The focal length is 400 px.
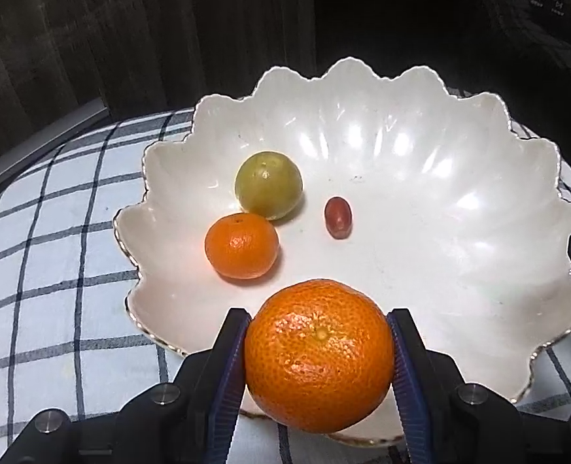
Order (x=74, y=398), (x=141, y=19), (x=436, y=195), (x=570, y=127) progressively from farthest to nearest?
1. (x=141, y=19)
2. (x=570, y=127)
3. (x=436, y=195)
4. (x=74, y=398)

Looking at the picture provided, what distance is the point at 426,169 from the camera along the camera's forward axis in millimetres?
303

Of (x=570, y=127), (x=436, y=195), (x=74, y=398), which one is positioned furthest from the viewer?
(x=570, y=127)

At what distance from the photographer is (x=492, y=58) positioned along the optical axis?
453mm

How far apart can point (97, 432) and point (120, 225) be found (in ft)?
0.544

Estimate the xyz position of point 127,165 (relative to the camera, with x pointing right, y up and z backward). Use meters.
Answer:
(-0.149, 0.061, -0.354)

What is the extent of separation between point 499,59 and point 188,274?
1.548 feet

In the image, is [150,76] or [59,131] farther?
[150,76]

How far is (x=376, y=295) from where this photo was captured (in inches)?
9.78

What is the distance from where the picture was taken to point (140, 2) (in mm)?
488

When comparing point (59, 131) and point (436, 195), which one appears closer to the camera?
point (436, 195)

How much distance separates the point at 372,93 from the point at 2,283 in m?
0.349

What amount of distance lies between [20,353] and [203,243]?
16.4 cm

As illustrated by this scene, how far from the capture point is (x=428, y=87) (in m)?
0.295

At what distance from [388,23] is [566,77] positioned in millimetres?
292

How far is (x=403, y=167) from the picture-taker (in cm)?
31.0

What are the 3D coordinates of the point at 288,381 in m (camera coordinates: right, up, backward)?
(0.000, -0.036, -0.091)

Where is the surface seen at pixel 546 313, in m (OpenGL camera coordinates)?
(0.142, -0.046, -0.184)

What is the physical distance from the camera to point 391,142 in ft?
1.029

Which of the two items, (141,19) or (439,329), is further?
(141,19)

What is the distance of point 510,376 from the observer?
159mm

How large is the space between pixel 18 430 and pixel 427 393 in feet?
0.865

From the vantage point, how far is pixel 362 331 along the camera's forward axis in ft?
0.318
